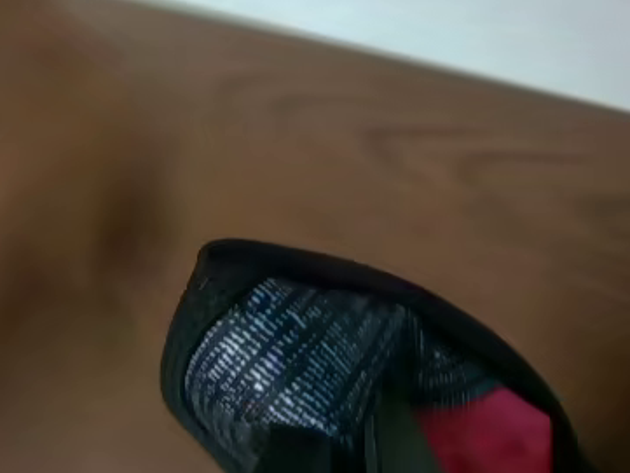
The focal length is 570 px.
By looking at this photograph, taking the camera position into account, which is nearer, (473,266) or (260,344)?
(260,344)

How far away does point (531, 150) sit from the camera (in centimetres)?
45.4

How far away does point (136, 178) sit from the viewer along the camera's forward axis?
56.6 cm

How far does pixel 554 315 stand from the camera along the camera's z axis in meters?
0.377

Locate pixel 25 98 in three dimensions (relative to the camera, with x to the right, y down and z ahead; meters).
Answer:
(-0.352, -0.169, 0.703)

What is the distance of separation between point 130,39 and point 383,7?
353mm

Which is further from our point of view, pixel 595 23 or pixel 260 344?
pixel 595 23

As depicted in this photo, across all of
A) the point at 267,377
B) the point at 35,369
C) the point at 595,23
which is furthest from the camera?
the point at 35,369

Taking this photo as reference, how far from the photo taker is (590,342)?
36.1cm

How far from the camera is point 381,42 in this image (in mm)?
566

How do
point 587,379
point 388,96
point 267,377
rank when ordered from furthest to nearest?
1. point 388,96
2. point 587,379
3. point 267,377

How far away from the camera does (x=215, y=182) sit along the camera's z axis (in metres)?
0.533

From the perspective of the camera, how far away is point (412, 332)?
92 millimetres

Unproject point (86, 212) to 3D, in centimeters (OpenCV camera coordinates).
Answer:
(-22.0, -2.4, 56.0)

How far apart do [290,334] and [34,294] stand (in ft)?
1.637

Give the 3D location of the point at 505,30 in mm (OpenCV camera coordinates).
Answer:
(161, -174, 461)

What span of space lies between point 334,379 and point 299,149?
1.492 feet

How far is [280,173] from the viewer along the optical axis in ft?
1.694

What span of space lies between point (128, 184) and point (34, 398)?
210 mm

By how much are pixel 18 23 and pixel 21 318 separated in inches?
20.28

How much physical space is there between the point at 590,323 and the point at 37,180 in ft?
1.782

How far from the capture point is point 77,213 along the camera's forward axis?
563mm

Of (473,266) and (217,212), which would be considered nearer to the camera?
(473,266)
